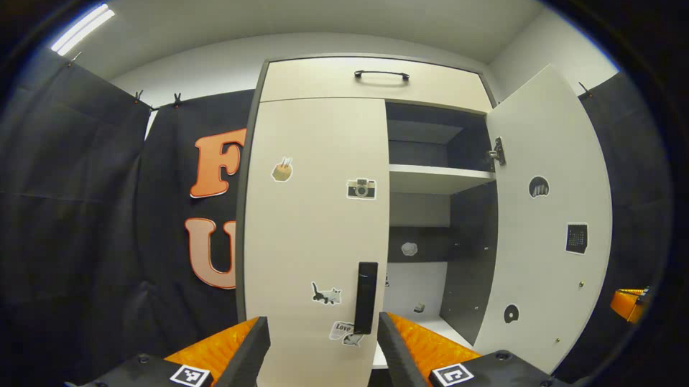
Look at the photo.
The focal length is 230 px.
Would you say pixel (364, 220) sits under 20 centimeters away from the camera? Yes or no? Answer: No
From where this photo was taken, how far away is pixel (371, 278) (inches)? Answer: 13.0 inches
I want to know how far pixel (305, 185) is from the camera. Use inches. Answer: 15.6 inches
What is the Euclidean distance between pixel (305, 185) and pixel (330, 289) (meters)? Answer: 0.211 meters
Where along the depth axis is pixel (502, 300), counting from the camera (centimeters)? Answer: 34.0 centimeters
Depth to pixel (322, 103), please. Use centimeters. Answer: 43.0 centimeters
